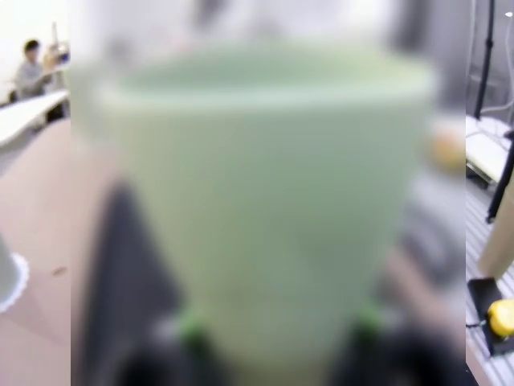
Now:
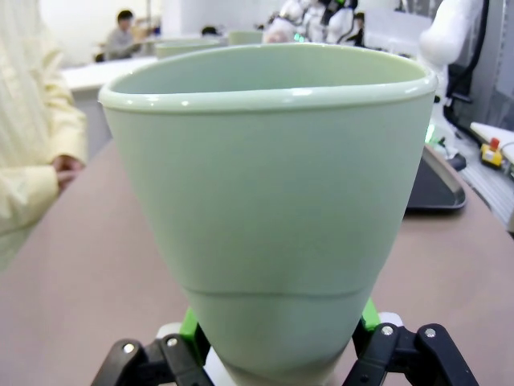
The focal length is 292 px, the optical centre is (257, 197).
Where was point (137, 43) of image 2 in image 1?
[47, 73]
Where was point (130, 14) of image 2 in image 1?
[36, 44]
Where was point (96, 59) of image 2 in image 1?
[11, 98]
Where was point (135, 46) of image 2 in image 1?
[45, 77]
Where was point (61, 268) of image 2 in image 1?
out of view
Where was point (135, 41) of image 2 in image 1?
[44, 72]
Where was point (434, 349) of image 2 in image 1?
on the gripper
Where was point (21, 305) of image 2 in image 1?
out of view
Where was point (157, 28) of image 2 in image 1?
[66, 54]
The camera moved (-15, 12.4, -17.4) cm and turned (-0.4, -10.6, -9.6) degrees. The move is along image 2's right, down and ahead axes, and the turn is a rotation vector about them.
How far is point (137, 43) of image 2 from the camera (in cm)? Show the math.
Same point in image 1: (47, 73)
Lens distortion: too large to triangulate
Estimated depth ≈ 283.6 cm
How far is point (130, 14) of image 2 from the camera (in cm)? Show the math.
Same point in image 1: (36, 44)
Lens distortion: too large to triangulate
Estimated depth ≈ 264.1 cm
